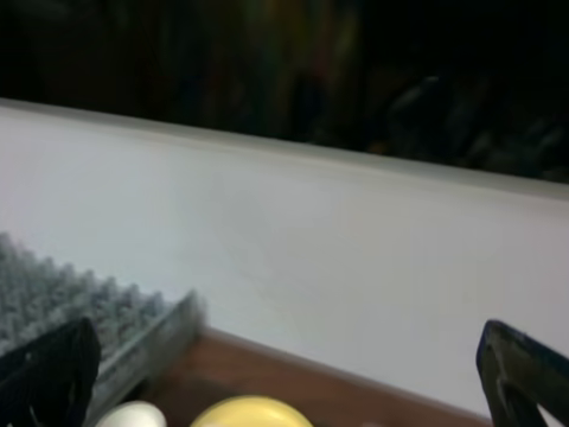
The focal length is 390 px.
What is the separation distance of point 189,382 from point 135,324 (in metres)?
0.166

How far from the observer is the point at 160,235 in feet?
2.384

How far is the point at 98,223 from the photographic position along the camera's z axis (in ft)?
2.534

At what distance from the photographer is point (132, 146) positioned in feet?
2.295

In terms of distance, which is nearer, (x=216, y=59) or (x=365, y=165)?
(x=365, y=165)

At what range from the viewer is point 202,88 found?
66.7 centimetres

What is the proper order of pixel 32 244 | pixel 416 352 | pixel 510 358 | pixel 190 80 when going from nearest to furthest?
pixel 510 358, pixel 416 352, pixel 190 80, pixel 32 244

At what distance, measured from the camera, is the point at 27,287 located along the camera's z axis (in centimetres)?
78.6

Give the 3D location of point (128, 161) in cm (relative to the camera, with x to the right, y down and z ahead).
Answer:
(-28.9, -9.6, 71.0)

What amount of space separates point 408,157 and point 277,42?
27.0 cm

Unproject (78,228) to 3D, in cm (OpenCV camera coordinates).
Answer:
(-42.8, 3.1, 79.5)

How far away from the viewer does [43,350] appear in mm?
79

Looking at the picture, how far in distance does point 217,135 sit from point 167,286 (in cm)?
31.2

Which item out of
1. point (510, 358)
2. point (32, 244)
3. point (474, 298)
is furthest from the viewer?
point (32, 244)

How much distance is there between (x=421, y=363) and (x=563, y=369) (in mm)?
609

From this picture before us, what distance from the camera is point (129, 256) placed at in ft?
2.511

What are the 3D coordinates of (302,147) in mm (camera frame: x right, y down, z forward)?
(29, -105, 614)

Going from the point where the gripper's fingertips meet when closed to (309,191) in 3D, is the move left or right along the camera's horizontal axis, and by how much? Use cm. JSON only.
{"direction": "right", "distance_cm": 4.0}

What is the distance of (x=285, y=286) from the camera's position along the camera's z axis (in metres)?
0.661

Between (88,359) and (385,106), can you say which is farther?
(385,106)

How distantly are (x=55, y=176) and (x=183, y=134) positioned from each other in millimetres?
320

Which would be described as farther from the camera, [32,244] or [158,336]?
[32,244]

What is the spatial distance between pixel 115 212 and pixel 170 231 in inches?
5.02

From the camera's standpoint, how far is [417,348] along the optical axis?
1.993ft

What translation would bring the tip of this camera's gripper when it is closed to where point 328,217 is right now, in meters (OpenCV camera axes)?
(0.070, -0.028, 0.509)

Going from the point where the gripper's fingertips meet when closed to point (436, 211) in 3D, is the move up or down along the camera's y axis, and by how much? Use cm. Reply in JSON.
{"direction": "up", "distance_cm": 3.7}

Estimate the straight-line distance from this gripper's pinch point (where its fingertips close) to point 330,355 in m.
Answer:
0.614
